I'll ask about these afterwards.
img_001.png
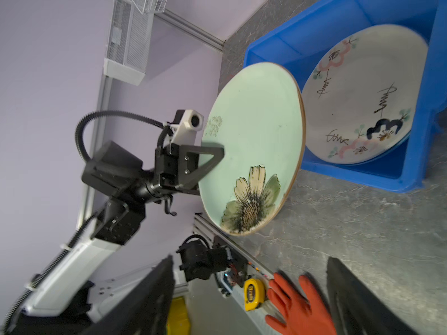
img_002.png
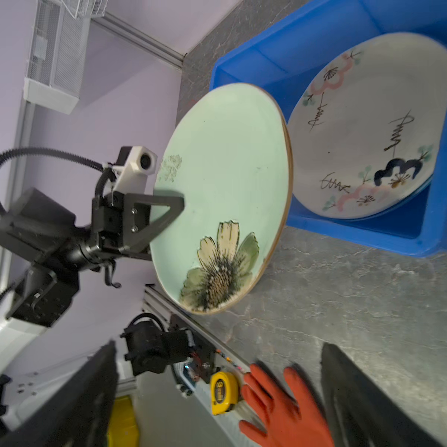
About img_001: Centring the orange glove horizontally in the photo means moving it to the left.
